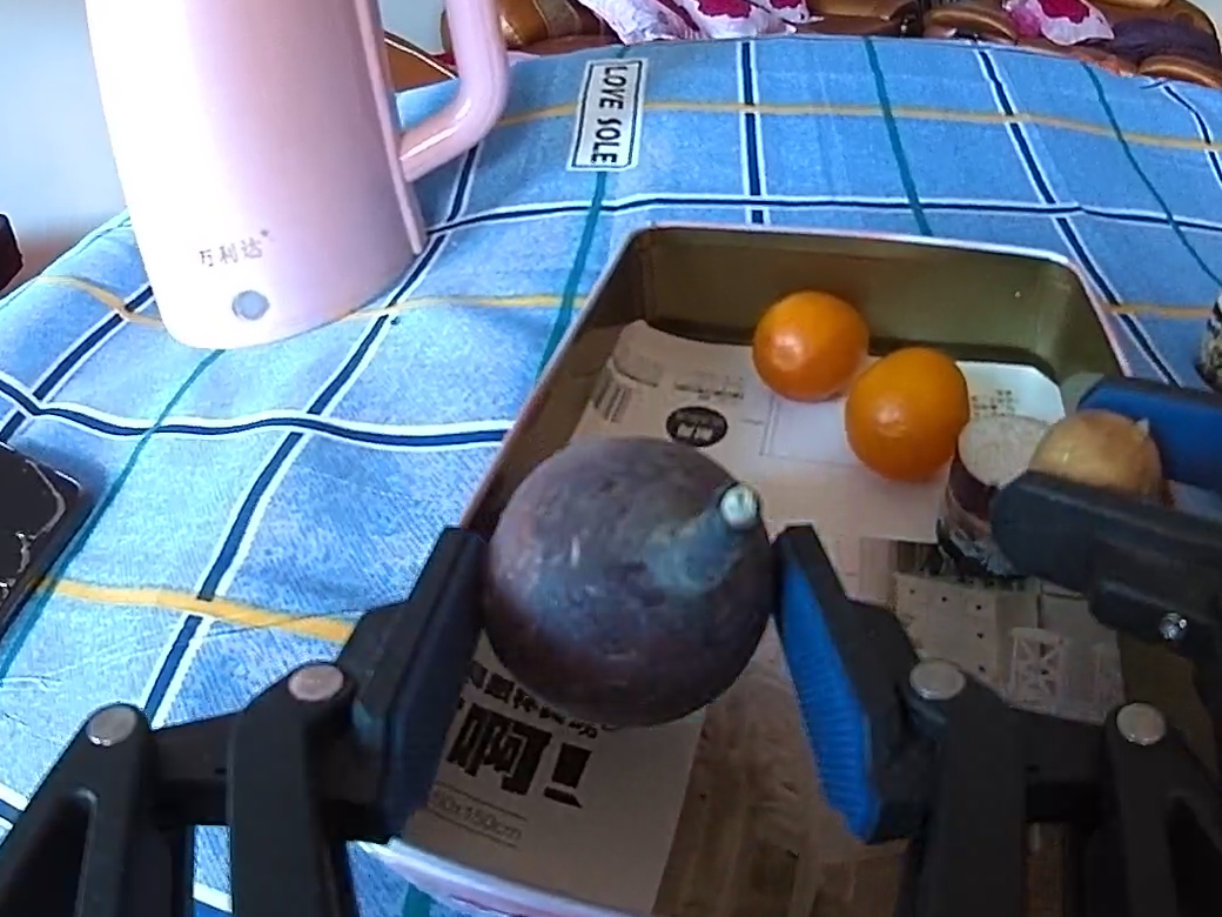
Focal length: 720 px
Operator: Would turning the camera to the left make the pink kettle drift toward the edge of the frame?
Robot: No.
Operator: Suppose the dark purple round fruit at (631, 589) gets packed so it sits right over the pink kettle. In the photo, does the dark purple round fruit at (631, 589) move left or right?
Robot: Left.
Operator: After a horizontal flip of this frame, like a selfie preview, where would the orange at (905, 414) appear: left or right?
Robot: Left.
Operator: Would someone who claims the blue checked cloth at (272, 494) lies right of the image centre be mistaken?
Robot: Yes.
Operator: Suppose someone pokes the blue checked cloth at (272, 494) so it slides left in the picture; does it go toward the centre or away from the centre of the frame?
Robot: Away from the centre.
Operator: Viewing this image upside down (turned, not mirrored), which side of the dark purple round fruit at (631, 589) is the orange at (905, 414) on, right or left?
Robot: Left.
